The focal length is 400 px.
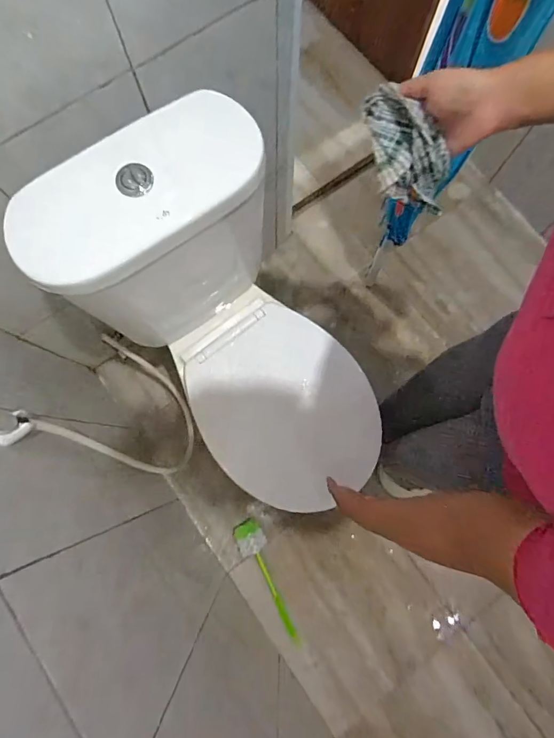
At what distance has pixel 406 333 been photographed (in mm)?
1294

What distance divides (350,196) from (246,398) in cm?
87.4

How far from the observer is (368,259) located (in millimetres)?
1347

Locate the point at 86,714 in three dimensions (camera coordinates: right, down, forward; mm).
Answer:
(-201, 364, 427)

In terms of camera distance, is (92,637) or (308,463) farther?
(308,463)

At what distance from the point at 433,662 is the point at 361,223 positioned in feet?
4.580

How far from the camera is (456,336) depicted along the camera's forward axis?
127.4 cm

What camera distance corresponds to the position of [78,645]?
522 mm

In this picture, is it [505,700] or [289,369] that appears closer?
[289,369]

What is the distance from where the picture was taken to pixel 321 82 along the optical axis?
1.382m

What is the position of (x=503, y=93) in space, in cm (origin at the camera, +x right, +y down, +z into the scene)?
(20.8, -25.3, 37.1)

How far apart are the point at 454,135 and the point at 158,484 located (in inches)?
36.36

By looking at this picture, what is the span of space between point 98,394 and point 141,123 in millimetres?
860

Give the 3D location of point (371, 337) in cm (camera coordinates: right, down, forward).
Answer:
(30.4, -10.2, 129.7)

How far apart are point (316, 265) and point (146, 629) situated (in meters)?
1.092

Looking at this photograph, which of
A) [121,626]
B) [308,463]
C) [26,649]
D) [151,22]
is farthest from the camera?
[308,463]

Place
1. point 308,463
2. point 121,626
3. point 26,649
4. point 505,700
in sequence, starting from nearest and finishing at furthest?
point 26,649 < point 121,626 < point 308,463 < point 505,700

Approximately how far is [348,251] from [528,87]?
1.012 meters

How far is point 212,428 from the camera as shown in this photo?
0.806 m

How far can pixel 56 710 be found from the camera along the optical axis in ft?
1.307

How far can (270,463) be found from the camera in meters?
0.807

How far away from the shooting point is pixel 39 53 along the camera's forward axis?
482 mm

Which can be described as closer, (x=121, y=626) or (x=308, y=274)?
(x=121, y=626)
